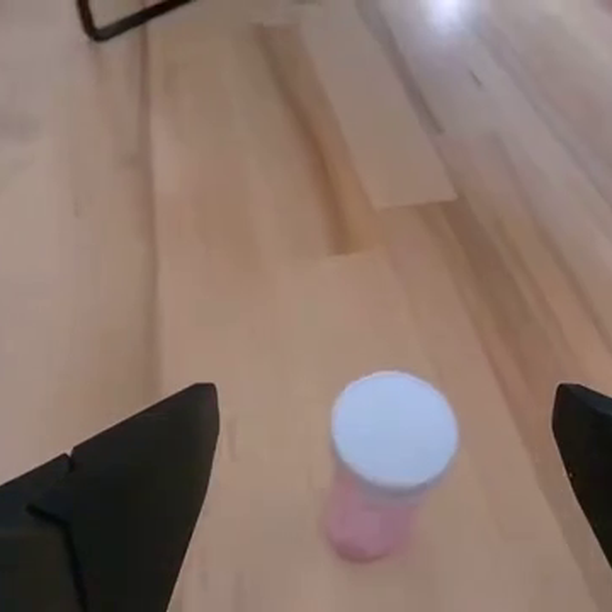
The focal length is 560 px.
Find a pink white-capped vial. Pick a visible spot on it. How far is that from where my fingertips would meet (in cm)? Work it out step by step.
Where the fingertips would meet: pixel (394, 402), depth ≈ 10.9 cm
Pink white-capped vial: pixel (391, 422), depth ≈ 11.1 cm
Forward = object depth - fingertip depth = 11.1 - 10.9 = 0.2 cm
Right of the fingertips ≈ 0.0 cm
Down from the fingertips ≈ 0.4 cm
Distance = √(forward² + right² + down²) = √(0.2² + 0.0² + 0.4²) = 0.4 cm
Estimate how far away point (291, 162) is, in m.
0.261
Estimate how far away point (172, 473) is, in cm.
8.4
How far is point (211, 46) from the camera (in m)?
0.324
